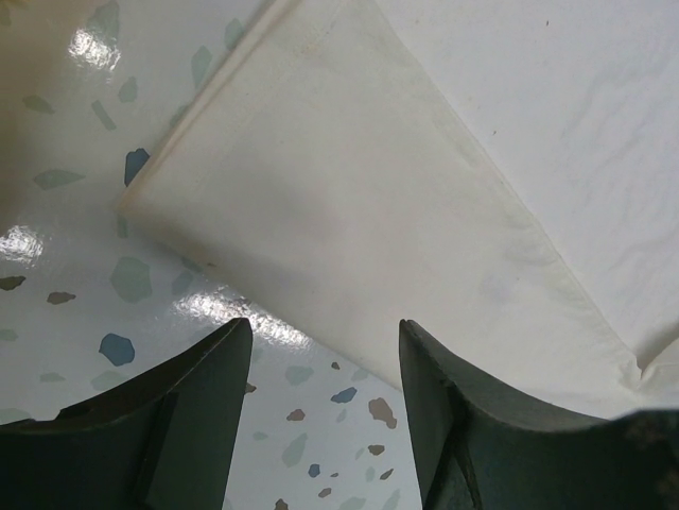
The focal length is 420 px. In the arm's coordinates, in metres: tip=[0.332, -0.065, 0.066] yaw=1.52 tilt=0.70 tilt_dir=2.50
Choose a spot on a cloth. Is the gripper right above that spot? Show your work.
Cloth: pixel (321, 177)
Spot straight below the gripper: (277, 280)
Error right in the image ≈ 0.023 m
Error up in the image ≈ 0.047 m
Image right, in the arm's axes = (cos(yaw), sin(yaw)) = (cos(1.52), sin(1.52)) = (0.051, 0.999)
Image up, in the arm's axes = (-sin(yaw), cos(yaw)) = (-0.999, 0.051)
Move = error right × image right + error up × image up = 0.023 × (0.051, 0.999) + 0.047 × (-0.999, 0.051) = (-0.046, 0.025) m
Goal = tip + move = (0.332, -0.065) + (-0.046, 0.025) = (0.286, -0.040) m
Length of the move = √((-0.046)² + 0.025²) = 0.052 m
Lined up (within 0.02 m)? 0.052 ≥ 0.02, so no
